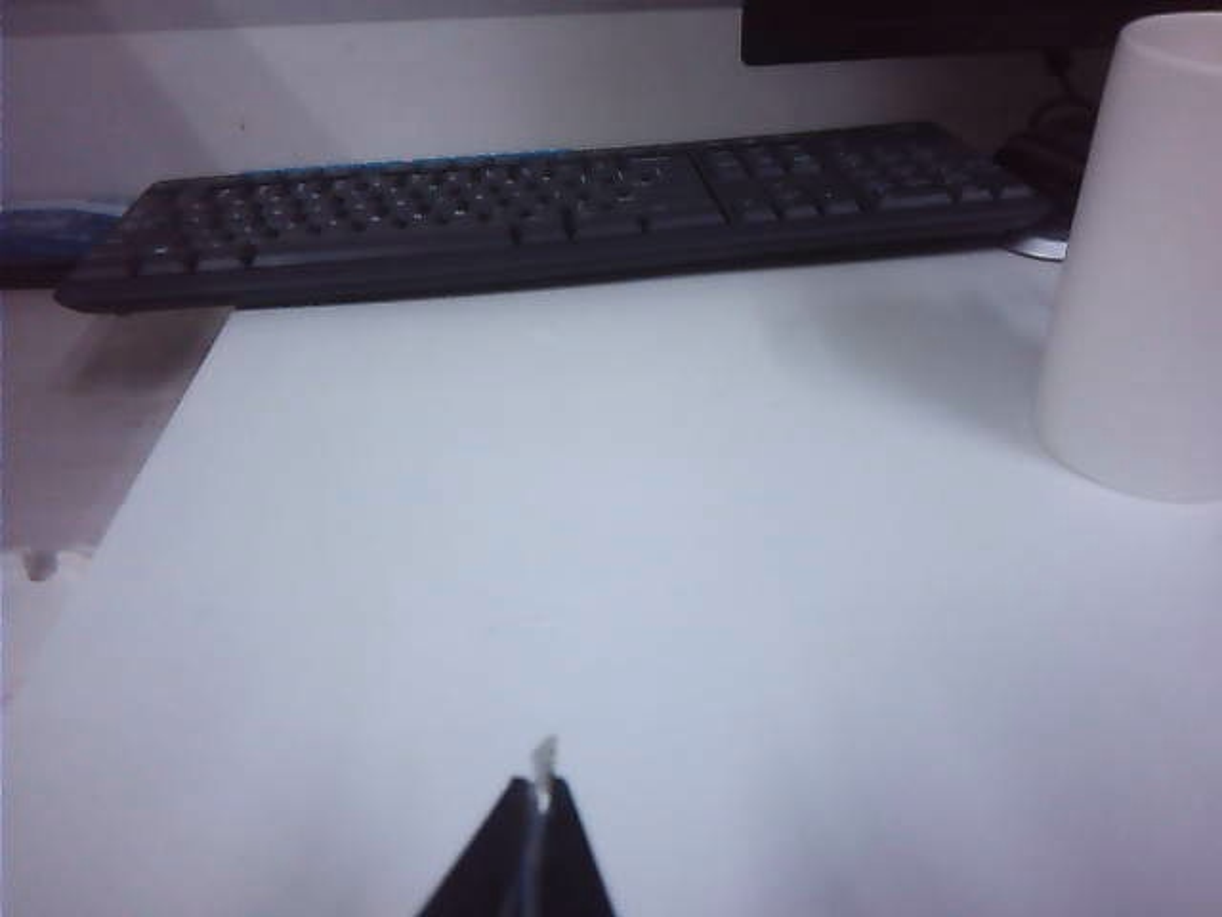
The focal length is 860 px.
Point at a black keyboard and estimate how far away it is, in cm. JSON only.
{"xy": [556, 209], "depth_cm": 40.7}
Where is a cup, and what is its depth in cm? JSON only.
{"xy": [1144, 268], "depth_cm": 23.5}
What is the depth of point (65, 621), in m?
0.24
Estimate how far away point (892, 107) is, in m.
0.58
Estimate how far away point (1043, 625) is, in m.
0.23
